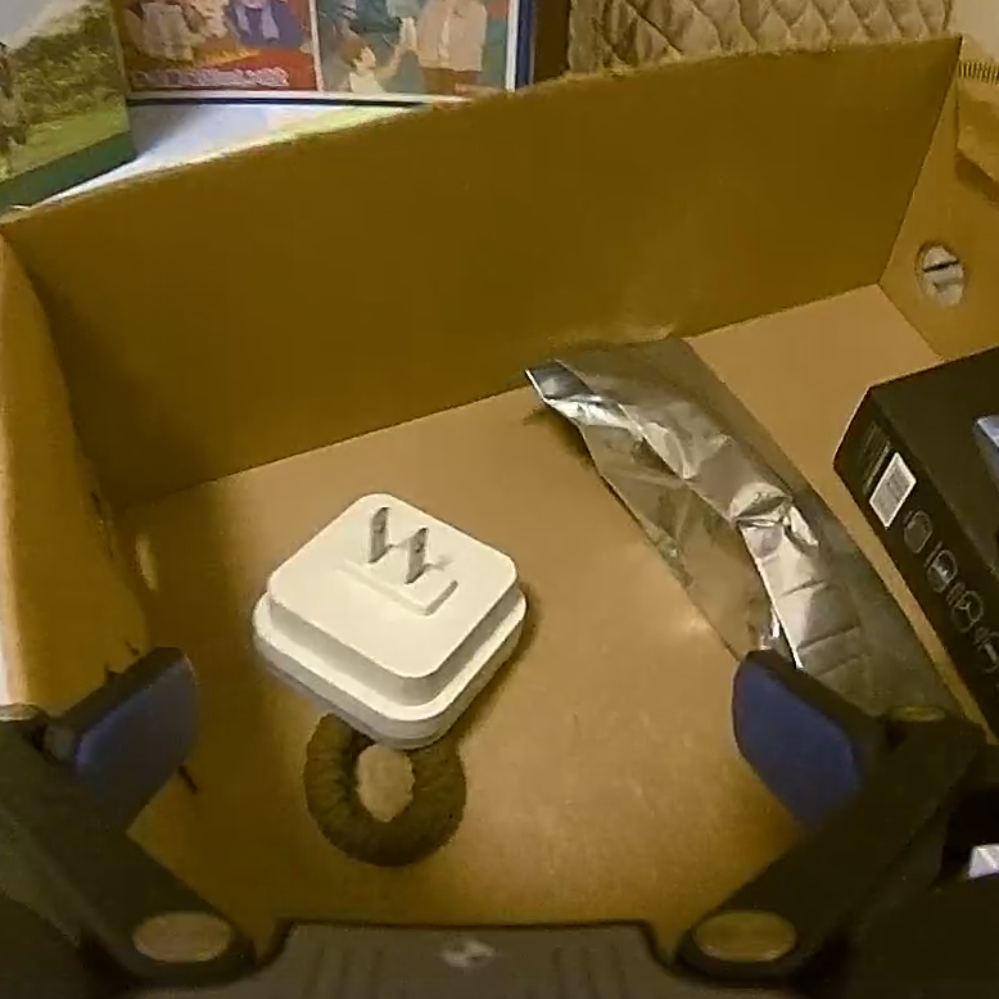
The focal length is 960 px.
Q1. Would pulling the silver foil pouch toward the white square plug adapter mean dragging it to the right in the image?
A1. no

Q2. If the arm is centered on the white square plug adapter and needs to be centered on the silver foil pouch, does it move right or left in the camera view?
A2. right

